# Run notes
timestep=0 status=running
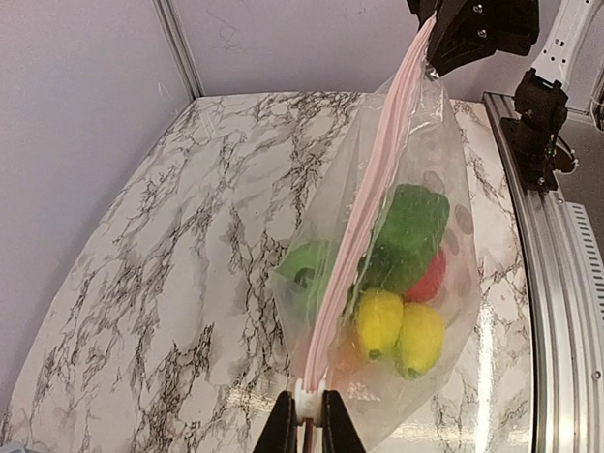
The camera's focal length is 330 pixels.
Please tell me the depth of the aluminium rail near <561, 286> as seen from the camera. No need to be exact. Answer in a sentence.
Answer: I'd estimate 33 cm.
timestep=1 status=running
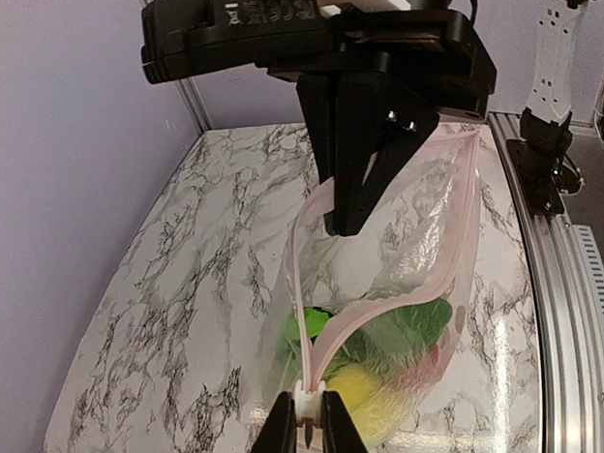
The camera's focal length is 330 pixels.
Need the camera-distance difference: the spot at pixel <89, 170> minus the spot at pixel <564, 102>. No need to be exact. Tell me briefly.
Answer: Something like 19 cm.
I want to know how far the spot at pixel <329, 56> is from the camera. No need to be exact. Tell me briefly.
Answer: Estimated at 13 cm.
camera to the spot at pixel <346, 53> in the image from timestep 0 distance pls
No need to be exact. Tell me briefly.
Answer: 65 cm.
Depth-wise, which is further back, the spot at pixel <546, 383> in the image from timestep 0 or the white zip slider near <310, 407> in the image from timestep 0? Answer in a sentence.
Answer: It would be the spot at pixel <546, 383> in the image from timestep 0.
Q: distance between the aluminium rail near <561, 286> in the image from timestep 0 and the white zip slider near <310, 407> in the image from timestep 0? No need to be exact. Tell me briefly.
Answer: 41 cm or so.
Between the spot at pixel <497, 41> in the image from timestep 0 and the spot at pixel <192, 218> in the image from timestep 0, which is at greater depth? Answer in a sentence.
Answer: The spot at pixel <192, 218> in the image from timestep 0 is more distant.
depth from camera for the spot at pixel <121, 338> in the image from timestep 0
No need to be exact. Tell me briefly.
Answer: Around 38 cm.
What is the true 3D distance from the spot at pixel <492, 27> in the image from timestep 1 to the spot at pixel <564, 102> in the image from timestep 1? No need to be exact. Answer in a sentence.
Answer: I'd say 28 cm.
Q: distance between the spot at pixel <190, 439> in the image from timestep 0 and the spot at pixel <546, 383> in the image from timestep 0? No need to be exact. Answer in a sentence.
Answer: That's roughly 40 cm.
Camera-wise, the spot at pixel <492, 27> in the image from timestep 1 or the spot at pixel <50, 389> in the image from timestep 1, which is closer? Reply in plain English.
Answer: Should be the spot at pixel <50, 389> in the image from timestep 1.
